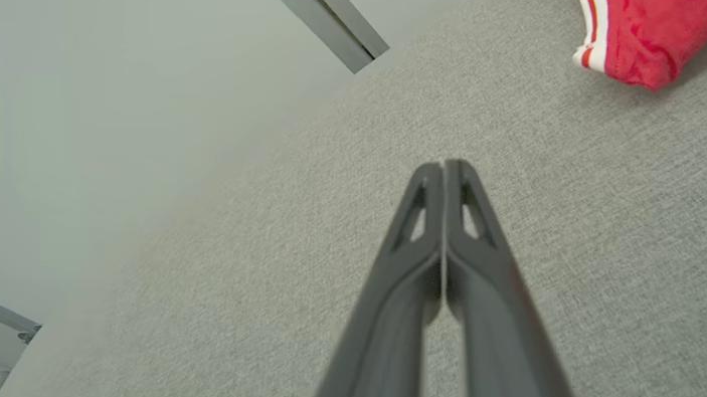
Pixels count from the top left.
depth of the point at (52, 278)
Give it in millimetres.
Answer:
It's roughly 1166 mm from the lens.
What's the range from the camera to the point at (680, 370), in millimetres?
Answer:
Close to 151 mm.
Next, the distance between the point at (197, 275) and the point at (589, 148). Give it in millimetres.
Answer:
Somewhere around 314 mm.
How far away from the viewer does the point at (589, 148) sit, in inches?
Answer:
It's 8.4 in away.
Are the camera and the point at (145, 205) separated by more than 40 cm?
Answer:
Yes
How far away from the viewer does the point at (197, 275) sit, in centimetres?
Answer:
That's 41.5 cm.
